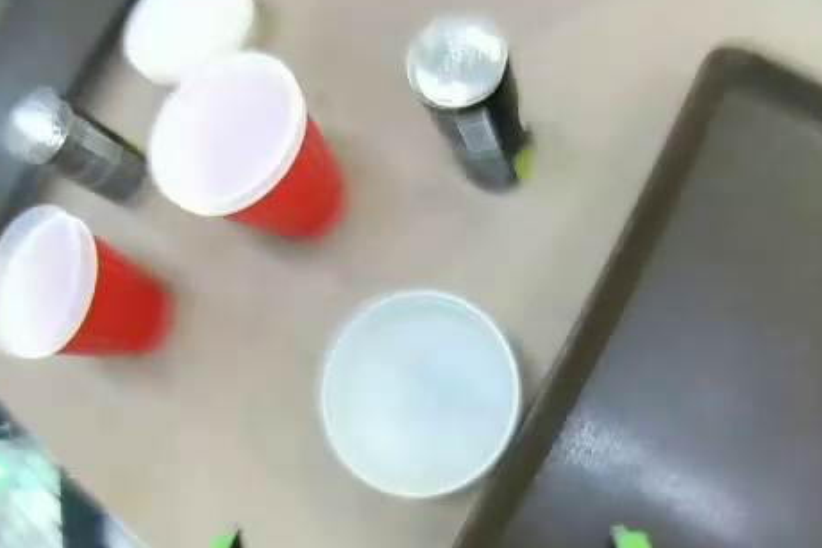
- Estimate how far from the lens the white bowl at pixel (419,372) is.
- Roughly 0.395 m.
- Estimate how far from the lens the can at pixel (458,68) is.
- Roughly 0.293 m.
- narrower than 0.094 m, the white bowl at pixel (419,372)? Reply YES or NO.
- NO.
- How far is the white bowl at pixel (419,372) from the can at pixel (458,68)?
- It's about 0.181 m.
